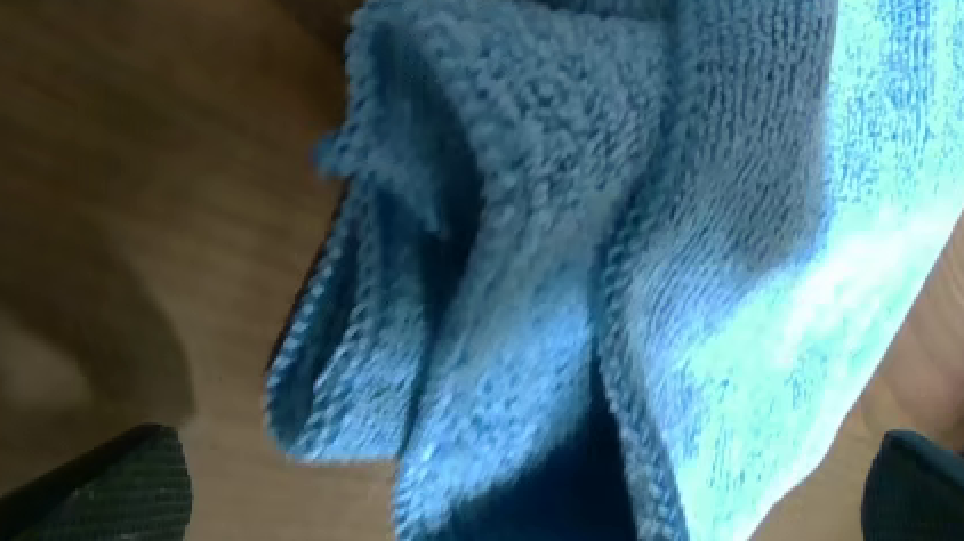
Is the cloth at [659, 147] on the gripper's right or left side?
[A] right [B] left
A
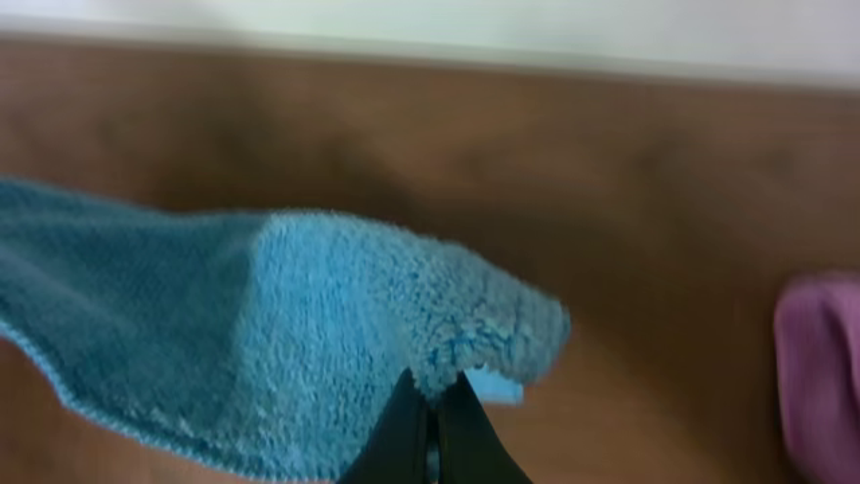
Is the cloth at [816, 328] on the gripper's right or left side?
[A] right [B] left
A
